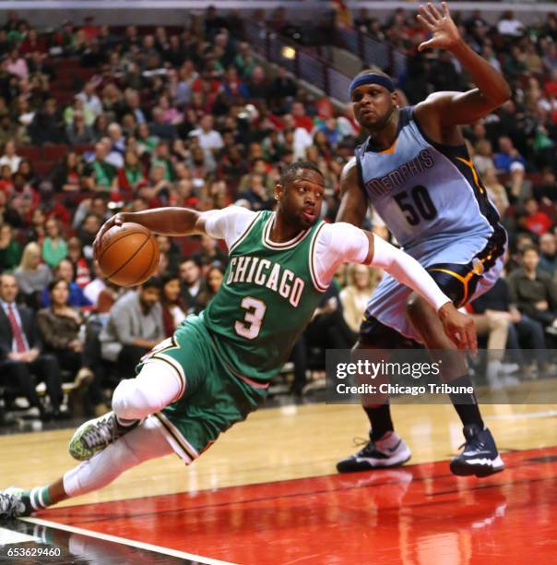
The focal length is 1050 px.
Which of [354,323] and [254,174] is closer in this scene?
[354,323]

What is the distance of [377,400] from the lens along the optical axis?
5770mm

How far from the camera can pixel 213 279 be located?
9266 millimetres

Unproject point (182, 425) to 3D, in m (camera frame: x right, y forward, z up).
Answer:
(-0.41, 4.43, -0.60)

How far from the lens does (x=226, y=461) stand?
6328 mm

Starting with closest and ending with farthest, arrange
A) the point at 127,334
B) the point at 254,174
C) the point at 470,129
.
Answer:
1. the point at 127,334
2. the point at 254,174
3. the point at 470,129

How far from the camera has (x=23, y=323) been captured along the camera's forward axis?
8.91 metres

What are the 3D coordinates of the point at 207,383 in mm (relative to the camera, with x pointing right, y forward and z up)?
(-300, 4469, -430)

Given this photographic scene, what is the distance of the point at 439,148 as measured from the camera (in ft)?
17.4

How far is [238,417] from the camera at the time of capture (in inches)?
179

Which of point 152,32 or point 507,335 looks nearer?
point 507,335

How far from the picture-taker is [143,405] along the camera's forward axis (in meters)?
4.19

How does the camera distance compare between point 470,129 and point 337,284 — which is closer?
point 337,284

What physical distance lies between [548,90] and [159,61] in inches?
289

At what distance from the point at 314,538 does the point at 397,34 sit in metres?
16.7

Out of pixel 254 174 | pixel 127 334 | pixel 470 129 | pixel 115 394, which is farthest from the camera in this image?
pixel 470 129

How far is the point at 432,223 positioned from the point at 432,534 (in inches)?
68.8

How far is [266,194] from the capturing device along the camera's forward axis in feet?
41.1

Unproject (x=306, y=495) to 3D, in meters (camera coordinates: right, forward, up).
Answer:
(0.14, 5.12, -1.04)

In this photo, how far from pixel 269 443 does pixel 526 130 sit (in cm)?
1121

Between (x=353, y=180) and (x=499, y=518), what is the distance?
1.95 metres

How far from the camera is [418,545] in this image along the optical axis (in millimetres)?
4016

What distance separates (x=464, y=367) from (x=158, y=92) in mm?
11073
